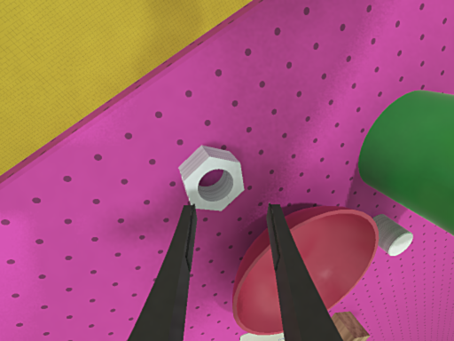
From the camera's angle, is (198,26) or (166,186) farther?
(198,26)

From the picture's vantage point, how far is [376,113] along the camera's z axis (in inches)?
6.79

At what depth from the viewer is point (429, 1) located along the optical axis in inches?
5.73

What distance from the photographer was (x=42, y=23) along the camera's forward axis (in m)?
0.738

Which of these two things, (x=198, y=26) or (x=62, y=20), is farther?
(x=198, y=26)

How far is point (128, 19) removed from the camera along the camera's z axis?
80.6 cm

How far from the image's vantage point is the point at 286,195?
0.179 meters

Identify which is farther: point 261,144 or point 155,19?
point 155,19

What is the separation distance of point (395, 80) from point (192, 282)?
209mm

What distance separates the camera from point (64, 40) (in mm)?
773

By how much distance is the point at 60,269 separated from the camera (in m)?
0.141

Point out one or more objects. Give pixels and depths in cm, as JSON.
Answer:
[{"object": "nut", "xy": [217, 190], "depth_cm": 14.5}, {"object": "cylinder", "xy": [392, 235], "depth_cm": 21.4}, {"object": "block", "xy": [350, 327], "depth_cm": 29.2}, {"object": "bowl", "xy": [324, 255], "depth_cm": 21.8}]

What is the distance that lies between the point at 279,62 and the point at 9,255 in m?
0.179

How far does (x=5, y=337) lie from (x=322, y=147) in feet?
0.796

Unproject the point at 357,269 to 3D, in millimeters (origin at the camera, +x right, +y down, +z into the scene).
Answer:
(113, 86, 206)

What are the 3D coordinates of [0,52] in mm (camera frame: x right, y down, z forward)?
(-704, -365, 735)

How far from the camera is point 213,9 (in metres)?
0.878

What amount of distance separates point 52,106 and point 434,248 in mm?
1095
